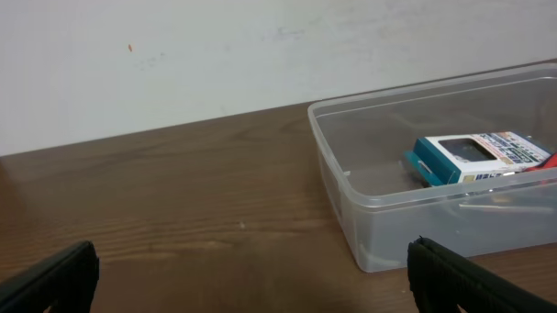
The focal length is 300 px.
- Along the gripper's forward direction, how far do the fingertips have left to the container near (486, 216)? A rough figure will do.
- 0.12 meters
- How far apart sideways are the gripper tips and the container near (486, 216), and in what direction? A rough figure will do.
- Right 0.18 meters
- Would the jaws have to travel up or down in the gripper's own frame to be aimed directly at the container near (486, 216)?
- Down
